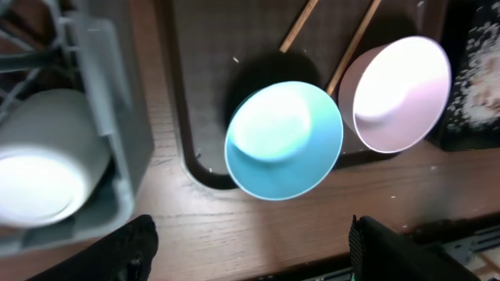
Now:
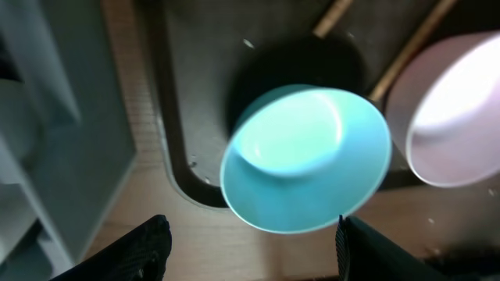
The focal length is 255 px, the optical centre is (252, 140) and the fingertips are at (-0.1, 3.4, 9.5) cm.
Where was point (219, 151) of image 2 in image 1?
[220, 143]
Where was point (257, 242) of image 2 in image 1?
[255, 227]
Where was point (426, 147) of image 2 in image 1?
[374, 131]
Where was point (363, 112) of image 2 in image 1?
[320, 100]
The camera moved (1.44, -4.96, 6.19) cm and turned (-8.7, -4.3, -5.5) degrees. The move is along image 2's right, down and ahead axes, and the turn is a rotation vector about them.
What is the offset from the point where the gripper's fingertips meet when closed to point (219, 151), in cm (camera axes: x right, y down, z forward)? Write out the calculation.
In image 1: (220, 143)
Lens distortion: small
Corrected for the turn = (220, 143) rotated by (8.7, 4.3, 5.5) degrees = (241, 102)
Shift in y = 102 − 151 = -49 px
Pixels from centre = 102 − 140 = -38 px
Depth = (focal length × move down − pixels from centre × move ahead) / shift = (255 × (-4.96) − (-38) × 6.19) / (-49) = (-1264.8 − (-235.22)) / (-49) = -1029.58 / (-49) = 21.0 cm
Right of the camera = (x − centre x) × depth / focal length = (219 − 252) × 21.0 / 255 = -2.7 cm
Down from the camera = (y − centre y) × depth / focal length = (151 − 140) × 21.0 / 255 = 0.9 cm
From the fingertips = (right, down, depth) − fingertips = (-2.7, 0.9, 21.0) − (-0.1, 3.4, 9.5) = (-2.6, -2.5, 11.5) cm
Would closing now pinch that exact spot? no
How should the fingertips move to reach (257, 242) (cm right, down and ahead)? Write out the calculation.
In image 1: (255, 227)
Lens distortion: small
Corrected for the turn = (255, 227) rotated by (8.7, 4.3, 5.5) degrees = (267, 187)
Shift in y = 187 − 242 = -55 px
Pixels from centre = 187 − 140 = 47 px
Depth = (focal length × move down − pixels from centre × move ahead) / shift = (255 × (-4.96) − 47 × 6.19) / (-55) = (-1264.8 − 290.93) / (-55) = -1555.73 / (-55) = 28.3 cm
Right of the camera = (x − centre x) × depth / focal length = (257 − 252) × 28.3 / 255 = 0.6 cm
Down from the camera = (y − centre y) × depth / focal length = (242 − 140) × 28.3 / 255 = 11.3 cm
From the fingertips = (right, down, depth) − fingertips = (0.6, 11.3, 28.3) − (-0.1, 3.4, 9.5) = (0.7, 7.9, 18.8) cm
Would closing now pinch that exact spot? no
